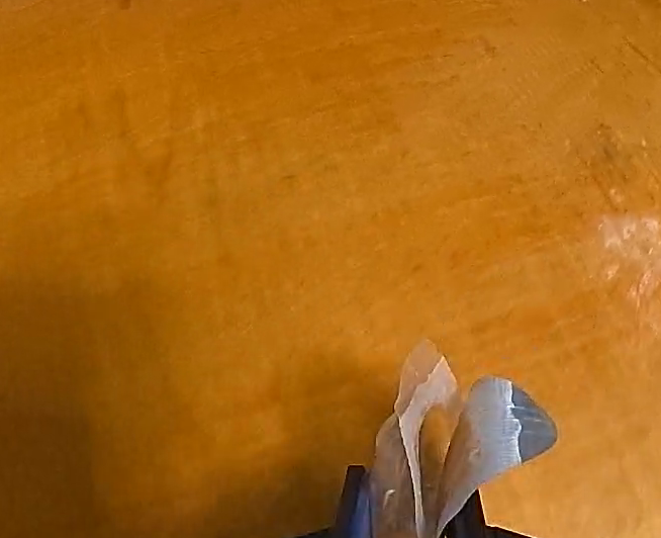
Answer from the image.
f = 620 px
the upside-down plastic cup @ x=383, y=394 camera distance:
no upside-down plastic cup visible
the point at x=572, y=476 depth:
13cm
the point at x=228, y=465 ↔ the wooden table @ x=209, y=131 distance:
10cm
the point at x=562, y=115 distance from viewpoint:
20cm
